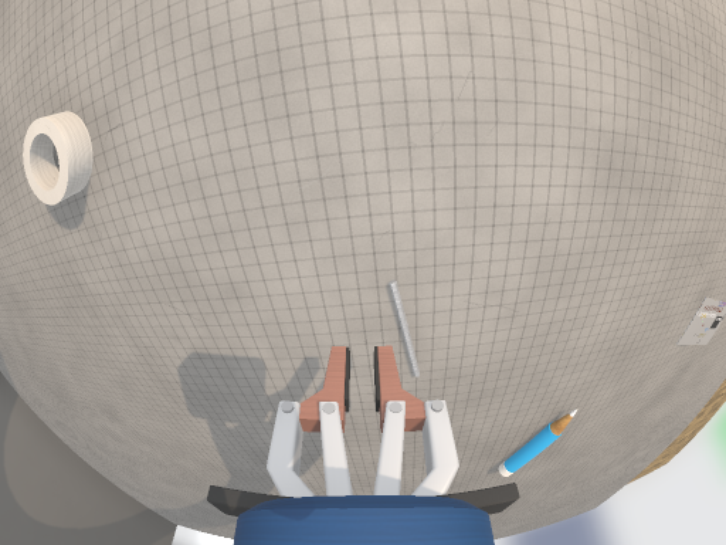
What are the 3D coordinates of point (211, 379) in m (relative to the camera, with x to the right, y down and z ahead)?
(-0.107, 0.076, 0.198)

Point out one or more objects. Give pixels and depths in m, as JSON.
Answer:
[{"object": "card", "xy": [704, 322], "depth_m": 0.171}, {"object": "marker", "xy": [535, 444], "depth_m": 0.229}]

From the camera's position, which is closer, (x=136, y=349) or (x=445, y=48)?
(x=445, y=48)

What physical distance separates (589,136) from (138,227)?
0.753ft

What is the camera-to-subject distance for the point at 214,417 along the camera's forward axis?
0.741 ft

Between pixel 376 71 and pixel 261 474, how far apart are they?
370 mm

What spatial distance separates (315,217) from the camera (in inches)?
5.35

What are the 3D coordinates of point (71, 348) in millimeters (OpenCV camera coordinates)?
(-270, 70, 197)

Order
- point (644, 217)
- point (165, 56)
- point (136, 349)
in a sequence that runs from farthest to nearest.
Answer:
point (136, 349) → point (644, 217) → point (165, 56)

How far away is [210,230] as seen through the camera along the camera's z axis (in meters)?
0.139

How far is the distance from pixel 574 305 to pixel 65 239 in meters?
0.325

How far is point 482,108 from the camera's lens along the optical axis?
10.9 centimetres

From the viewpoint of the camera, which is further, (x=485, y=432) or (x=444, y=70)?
(x=485, y=432)

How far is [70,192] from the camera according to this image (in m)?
0.111

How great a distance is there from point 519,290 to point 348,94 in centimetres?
12.7

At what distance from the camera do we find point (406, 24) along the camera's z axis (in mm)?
93

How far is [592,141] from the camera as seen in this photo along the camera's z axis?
111mm

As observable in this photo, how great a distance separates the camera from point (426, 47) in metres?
0.098
